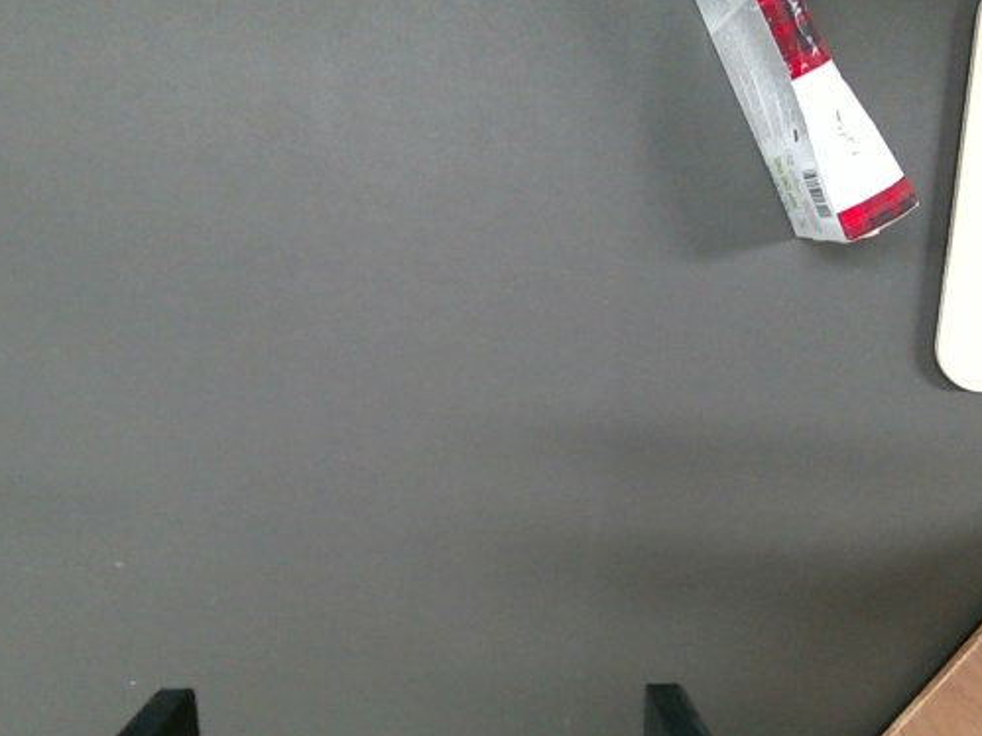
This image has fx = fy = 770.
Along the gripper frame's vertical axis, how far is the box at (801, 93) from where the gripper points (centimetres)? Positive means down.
-19.5
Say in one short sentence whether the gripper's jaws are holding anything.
The gripper's jaws are apart and nothing is held between them.
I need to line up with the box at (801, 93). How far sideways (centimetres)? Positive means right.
+18.4
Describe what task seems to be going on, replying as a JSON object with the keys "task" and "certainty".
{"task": "possibly a tabletop pick-and-place, with the empty gripper over a grey surface", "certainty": "low"}
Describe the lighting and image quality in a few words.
Soft, uneven light with shadows; slightly grainy and soft.
